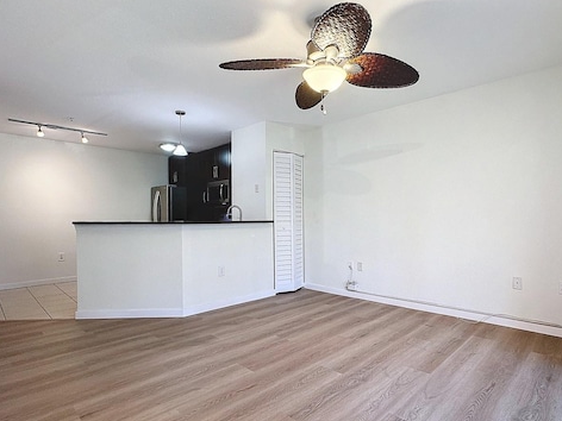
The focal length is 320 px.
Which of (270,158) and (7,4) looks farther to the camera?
(270,158)

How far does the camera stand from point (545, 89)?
264cm

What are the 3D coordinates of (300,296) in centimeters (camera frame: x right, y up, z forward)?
(30, -119, 432)

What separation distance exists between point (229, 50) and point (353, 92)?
1376 mm

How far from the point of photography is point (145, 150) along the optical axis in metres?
6.50

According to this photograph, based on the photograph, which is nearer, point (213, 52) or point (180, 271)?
point (213, 52)

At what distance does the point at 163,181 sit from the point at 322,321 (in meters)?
5.05

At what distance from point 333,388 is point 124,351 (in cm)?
177

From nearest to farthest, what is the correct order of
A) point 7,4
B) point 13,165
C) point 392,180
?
point 7,4 → point 392,180 → point 13,165

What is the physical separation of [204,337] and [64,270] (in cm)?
417

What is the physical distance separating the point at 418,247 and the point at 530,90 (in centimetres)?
185

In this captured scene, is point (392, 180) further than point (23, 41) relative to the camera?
Yes

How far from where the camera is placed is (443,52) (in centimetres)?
242

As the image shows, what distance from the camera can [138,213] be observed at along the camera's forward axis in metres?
6.65

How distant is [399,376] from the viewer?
205 cm

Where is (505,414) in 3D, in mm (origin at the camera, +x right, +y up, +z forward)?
(1228, -1115, 1589)

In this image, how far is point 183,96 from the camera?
11.6ft

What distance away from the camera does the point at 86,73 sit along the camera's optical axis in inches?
120

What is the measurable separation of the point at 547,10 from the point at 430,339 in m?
2.53

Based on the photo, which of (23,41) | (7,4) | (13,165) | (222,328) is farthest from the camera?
(13,165)

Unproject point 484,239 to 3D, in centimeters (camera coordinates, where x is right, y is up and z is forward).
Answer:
(205, -30, 299)

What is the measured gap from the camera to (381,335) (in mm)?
2775

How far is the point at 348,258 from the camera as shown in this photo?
426 cm
